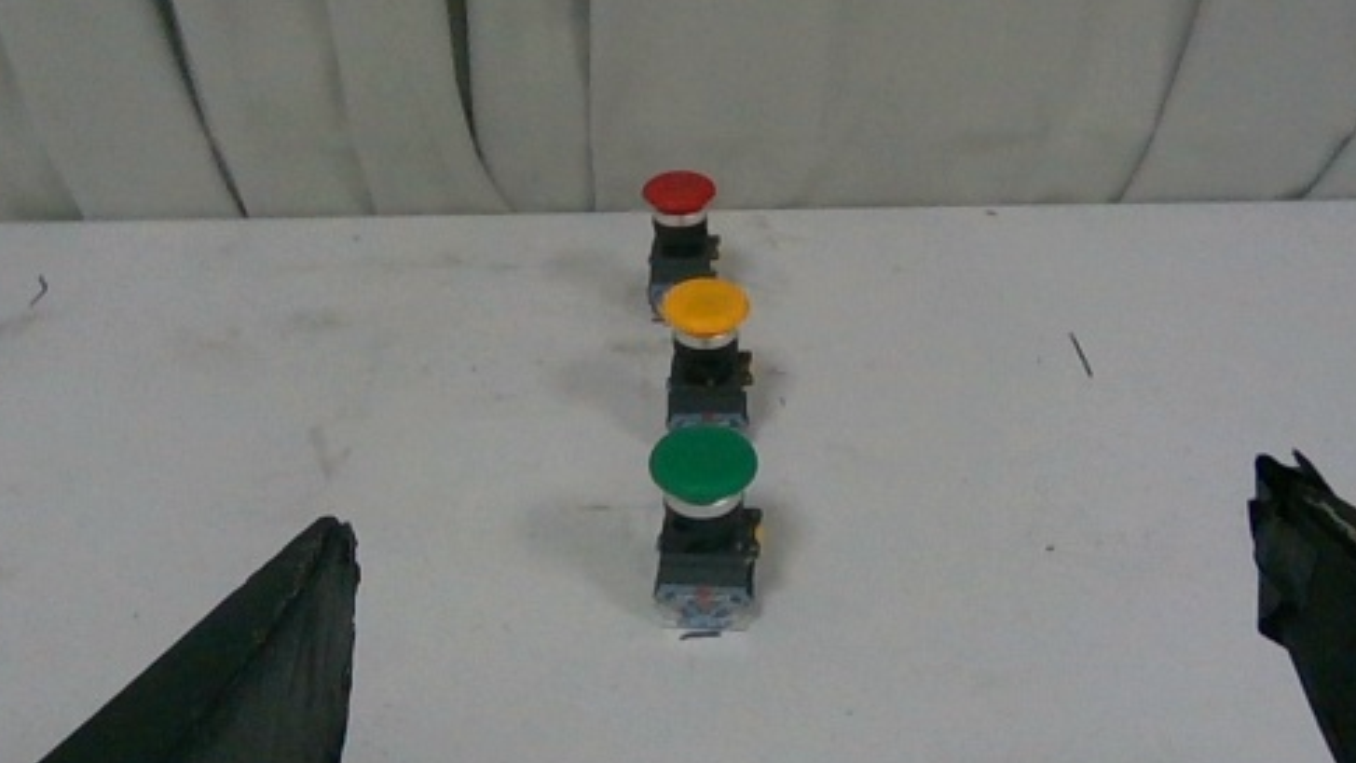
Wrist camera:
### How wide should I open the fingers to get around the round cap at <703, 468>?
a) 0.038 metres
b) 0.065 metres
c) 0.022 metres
a

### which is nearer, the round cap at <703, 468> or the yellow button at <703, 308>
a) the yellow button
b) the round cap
b

